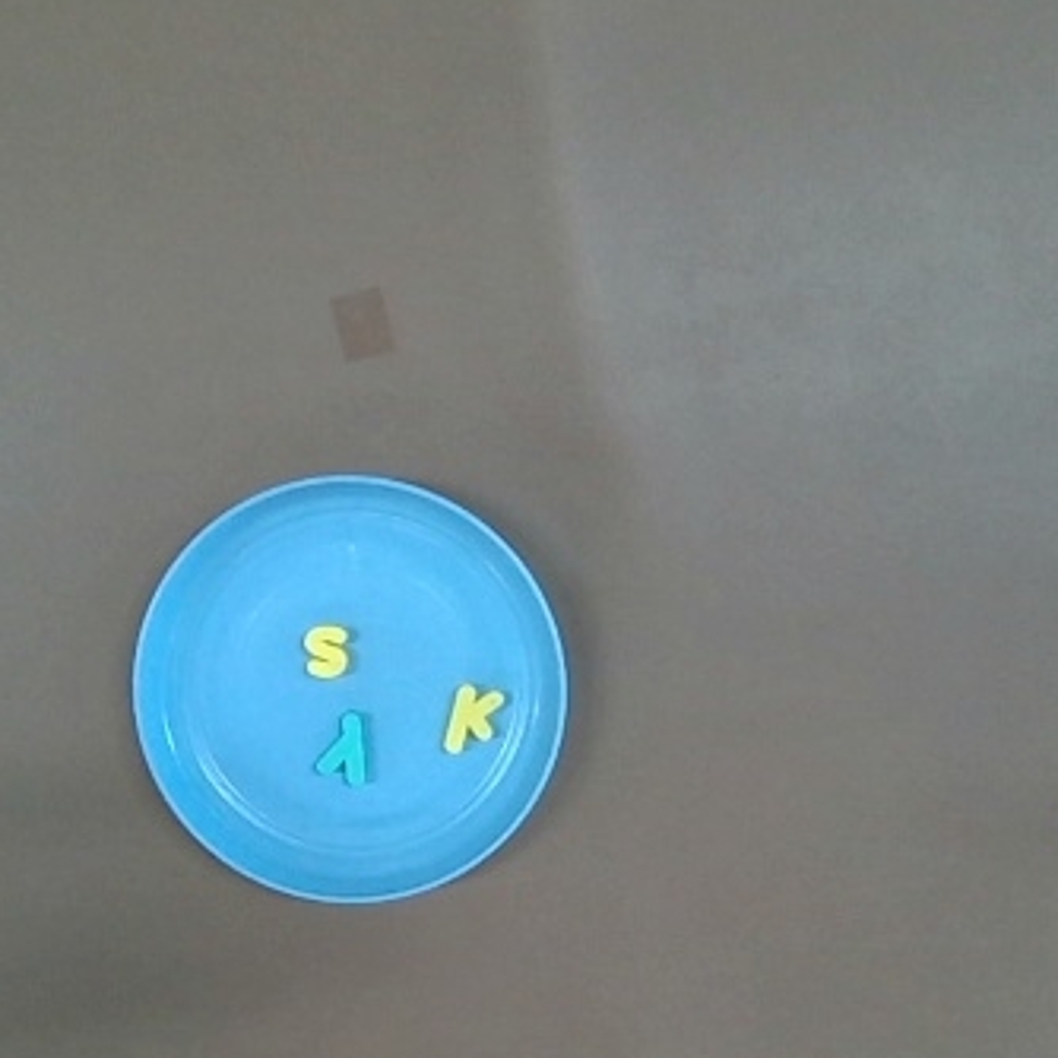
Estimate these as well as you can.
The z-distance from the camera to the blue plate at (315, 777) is 586 mm.
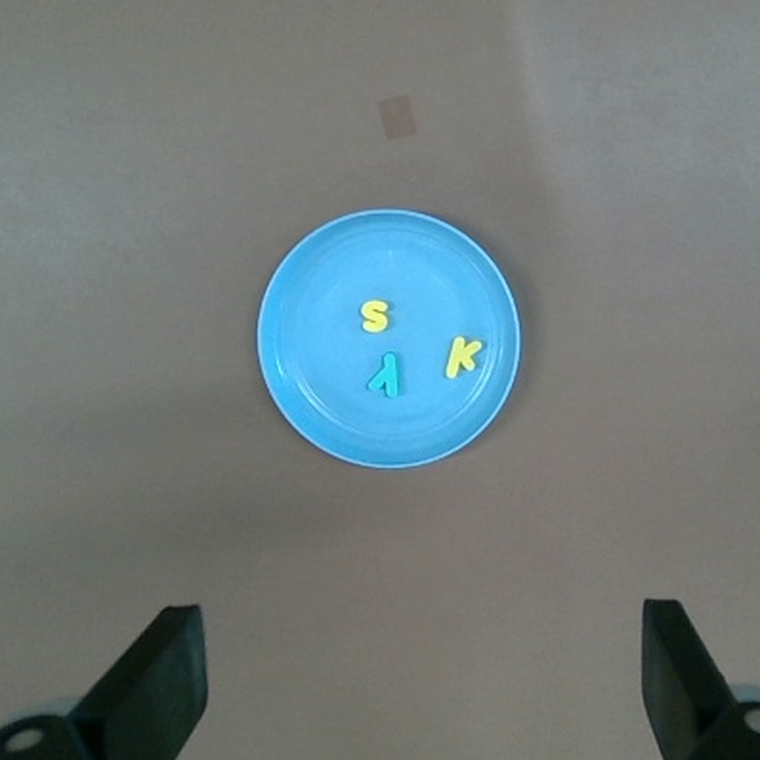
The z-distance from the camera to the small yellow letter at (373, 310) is 573 mm.
